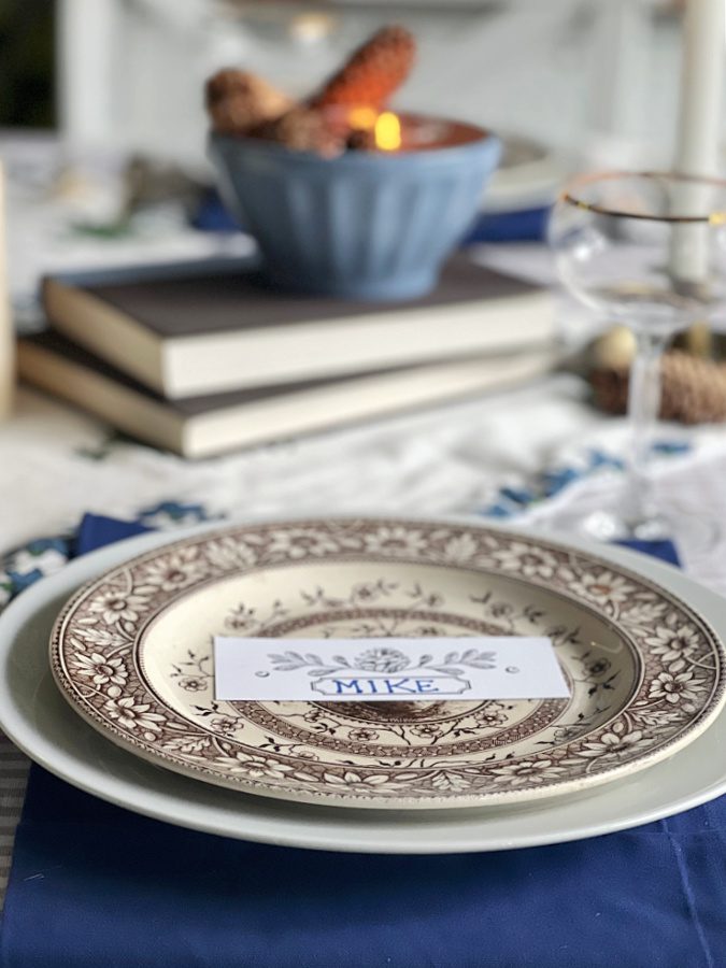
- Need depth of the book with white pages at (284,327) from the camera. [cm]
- Maybe 89.9 cm.
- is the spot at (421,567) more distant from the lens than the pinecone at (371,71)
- Nope
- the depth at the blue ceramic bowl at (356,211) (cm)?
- About 91.6 cm.
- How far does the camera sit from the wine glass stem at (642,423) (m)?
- Its depth is about 0.821 m.
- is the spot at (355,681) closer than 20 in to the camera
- Nope
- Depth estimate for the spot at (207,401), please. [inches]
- The camera is 34.8 in from the spot at (207,401).
